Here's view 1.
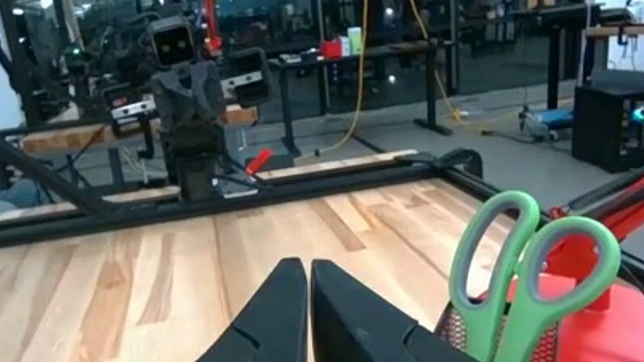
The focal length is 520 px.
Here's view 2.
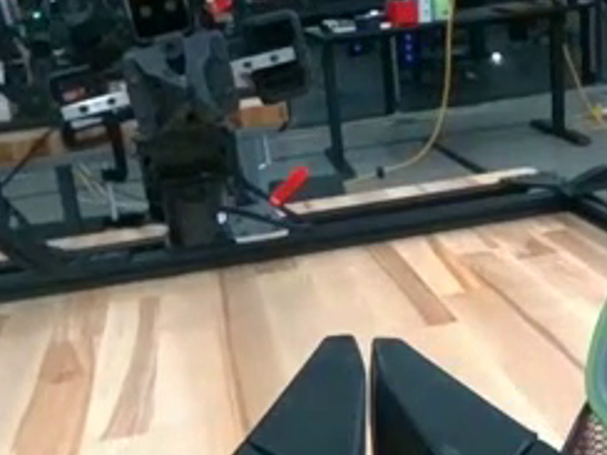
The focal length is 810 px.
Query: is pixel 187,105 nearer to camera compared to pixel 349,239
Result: yes
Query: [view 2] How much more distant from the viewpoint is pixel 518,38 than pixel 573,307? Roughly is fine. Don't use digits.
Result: four thousand one hundred fourteen millimetres
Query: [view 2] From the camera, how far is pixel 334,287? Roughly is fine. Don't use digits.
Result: six hundred eighty-three millimetres
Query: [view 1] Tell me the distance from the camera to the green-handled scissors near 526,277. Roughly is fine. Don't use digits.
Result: two hundred sixty-six millimetres
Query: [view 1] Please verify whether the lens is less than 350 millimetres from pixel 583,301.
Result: yes
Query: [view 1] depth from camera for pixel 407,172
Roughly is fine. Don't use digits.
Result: eight hundred thirty millimetres
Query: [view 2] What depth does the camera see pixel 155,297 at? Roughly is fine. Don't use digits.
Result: seven hundred twelve millimetres
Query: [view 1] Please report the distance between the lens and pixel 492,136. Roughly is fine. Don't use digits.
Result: four thousand three hundred seventy-one millimetres
